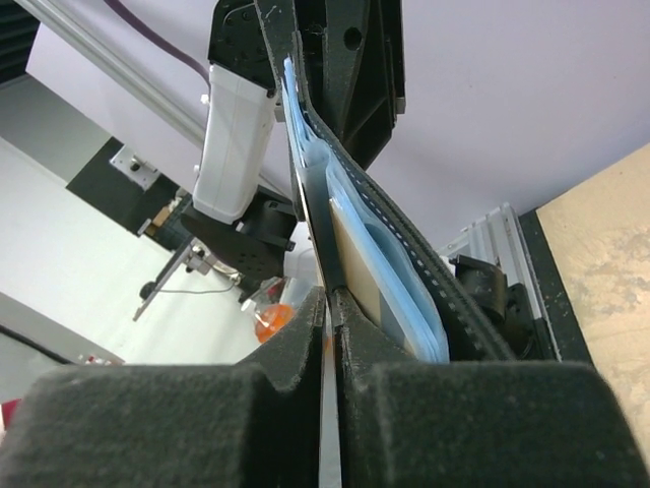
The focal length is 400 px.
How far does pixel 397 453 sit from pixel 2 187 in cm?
330.9

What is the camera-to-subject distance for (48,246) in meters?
2.528

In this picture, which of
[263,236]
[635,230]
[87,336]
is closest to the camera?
[263,236]

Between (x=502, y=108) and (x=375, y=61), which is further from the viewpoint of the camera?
(x=502, y=108)

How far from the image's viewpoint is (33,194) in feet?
8.638

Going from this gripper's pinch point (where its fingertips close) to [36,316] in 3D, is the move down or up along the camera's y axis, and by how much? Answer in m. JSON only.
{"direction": "down", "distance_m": 0.379}

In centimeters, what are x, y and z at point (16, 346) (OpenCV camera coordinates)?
(-177.1, 54.3, 221.3)

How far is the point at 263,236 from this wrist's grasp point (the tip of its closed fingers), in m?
0.315

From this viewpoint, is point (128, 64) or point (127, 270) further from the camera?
point (127, 270)

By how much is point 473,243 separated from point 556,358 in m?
0.291

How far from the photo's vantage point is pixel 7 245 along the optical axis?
2387 mm

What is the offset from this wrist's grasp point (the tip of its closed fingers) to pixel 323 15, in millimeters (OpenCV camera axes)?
(-3, -123, 32)

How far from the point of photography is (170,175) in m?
1.057

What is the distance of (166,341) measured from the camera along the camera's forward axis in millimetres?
2731

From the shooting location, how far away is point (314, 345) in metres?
0.089

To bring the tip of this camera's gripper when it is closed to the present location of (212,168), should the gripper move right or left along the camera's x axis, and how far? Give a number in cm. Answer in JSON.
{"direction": "left", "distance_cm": 11.7}

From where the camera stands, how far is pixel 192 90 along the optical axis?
0.678 meters

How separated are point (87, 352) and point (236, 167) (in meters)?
2.529

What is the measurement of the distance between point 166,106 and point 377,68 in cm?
57.7

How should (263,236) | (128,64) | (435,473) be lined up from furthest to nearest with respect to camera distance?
(128,64), (263,236), (435,473)

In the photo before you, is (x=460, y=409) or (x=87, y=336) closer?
(x=460, y=409)

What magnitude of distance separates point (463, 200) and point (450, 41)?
0.279 metres

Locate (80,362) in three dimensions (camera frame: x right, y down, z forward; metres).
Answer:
(-1.487, 0.669, 2.335)

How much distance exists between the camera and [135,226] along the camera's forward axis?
3.717 feet

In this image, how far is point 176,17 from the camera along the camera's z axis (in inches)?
23.93

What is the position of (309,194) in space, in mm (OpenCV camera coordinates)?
(-8, -19, 138)

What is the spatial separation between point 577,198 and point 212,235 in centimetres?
53.7
